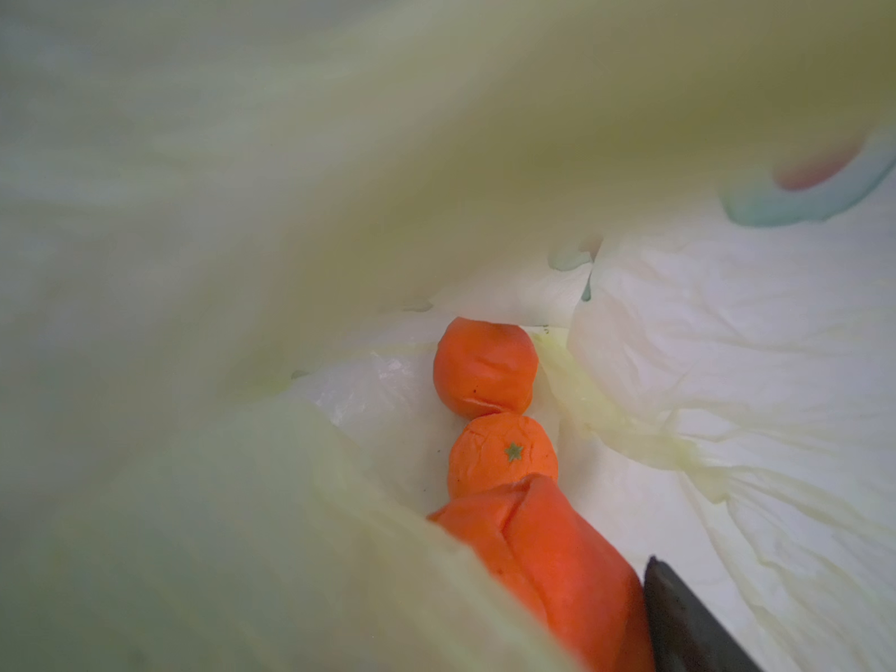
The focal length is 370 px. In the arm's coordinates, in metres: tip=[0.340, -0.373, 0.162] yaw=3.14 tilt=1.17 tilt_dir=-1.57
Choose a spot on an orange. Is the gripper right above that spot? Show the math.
Orange: at (488, 358)
Spot straight below the gripper: (495, 569)
Gap right in the picture ~ -0.004 m
Gap up in the picture ~ 0.113 m
Picture right, in the arm's axes = (cos(yaw), sin(yaw)) = (cos(3.14), sin(3.14)) = (-1.000, 0.002)
Picture up, in the arm's axes = (-sin(yaw), cos(yaw)) = (-0.002, -1.000)
Move = gap right * picture right + gap up * picture up = -0.004 * (-1.000, 0.002) + 0.113 * (-0.002, -1.000) = (0.004, -0.113) m
Target = tip + move = (0.340, -0.373) + (0.004, -0.113) = (0.344, -0.486) m
Length of the move = sqrt(0.004**2 + (-0.113)**2) = 0.113 m
Lined up (within 0.02 m)? 0.113 >= 0.02, so no
